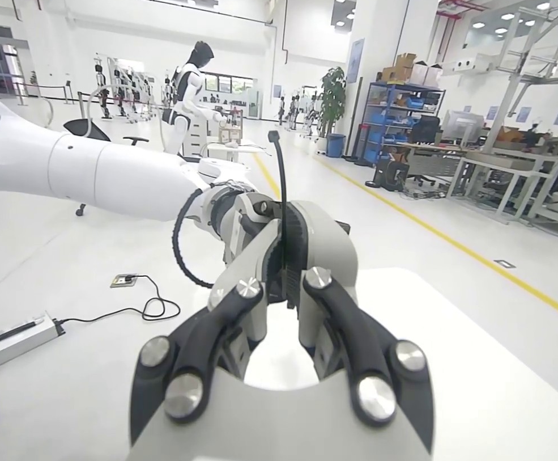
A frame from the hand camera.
### Tell me the distance from the camera to pixel (237, 228). Use metres.
0.22 metres

### How much farther from the viewer is pixel (94, 280) than pixel (345, 310)? Use metres.
1.46 metres

### Which is closer to the camera if you compare pixel (500, 190) and the grey power box at (12, 341)?
the grey power box at (12, 341)

### the depth at pixel (509, 142)? Use metres.
3.48 metres

### From where the camera is, is pixel (235, 305) the more distant one compared to pixel (538, 186)? (yes/no)
no

